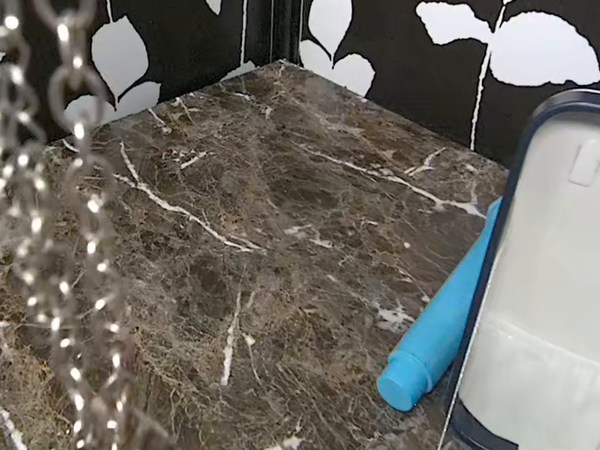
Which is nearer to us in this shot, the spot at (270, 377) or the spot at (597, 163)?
It looks like the spot at (597, 163) is nearer.

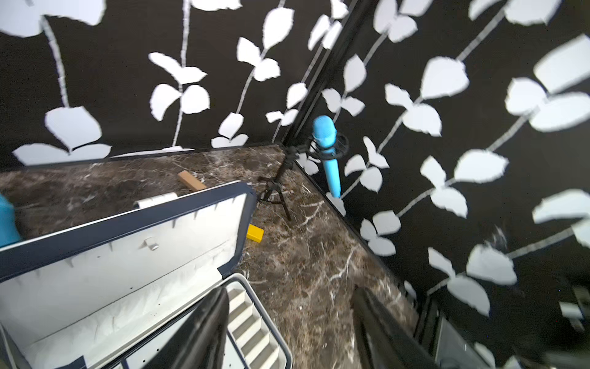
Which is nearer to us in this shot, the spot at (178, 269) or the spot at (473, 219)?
It looks like the spot at (178, 269) is nearer.

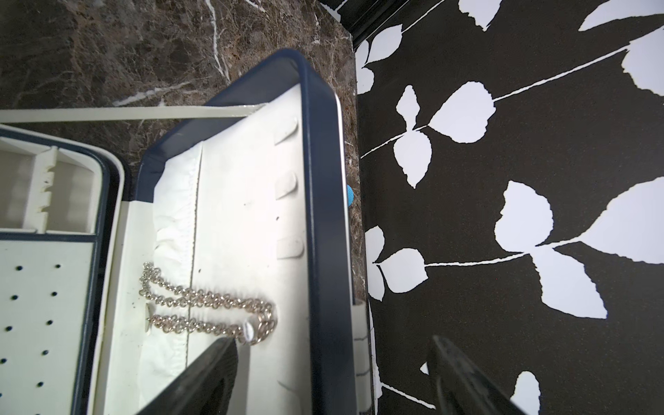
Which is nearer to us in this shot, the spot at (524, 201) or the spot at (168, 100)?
It looks like the spot at (168, 100) is nearer.

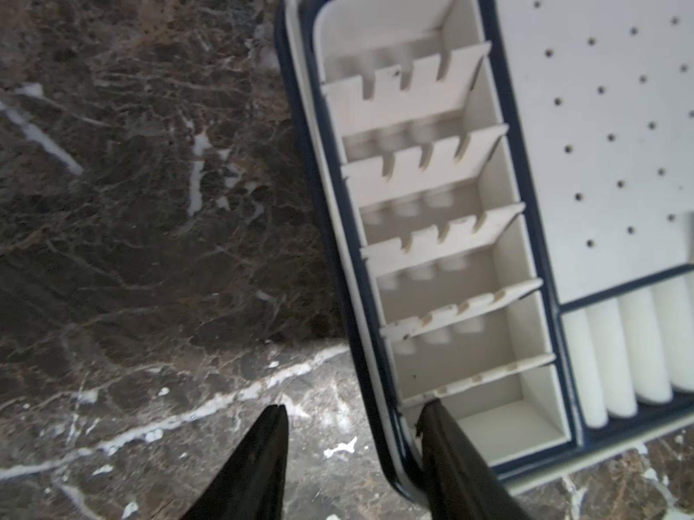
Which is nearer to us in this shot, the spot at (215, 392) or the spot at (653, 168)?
It looks like the spot at (653, 168) is nearer.

